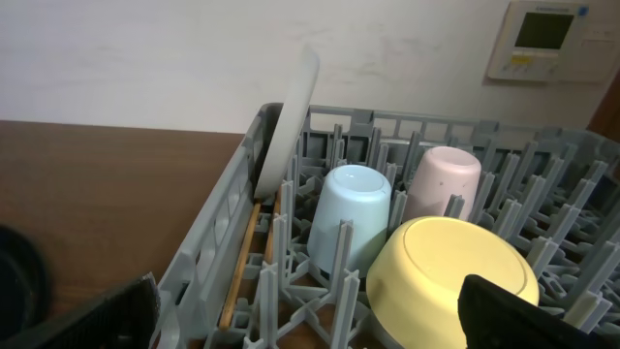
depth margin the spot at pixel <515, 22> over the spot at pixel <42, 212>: 18.1 centimeters
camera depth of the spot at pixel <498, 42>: 57.7 centimeters
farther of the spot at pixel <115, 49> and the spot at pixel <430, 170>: The spot at pixel <115, 49>
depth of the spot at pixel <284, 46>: 56.2 centimeters
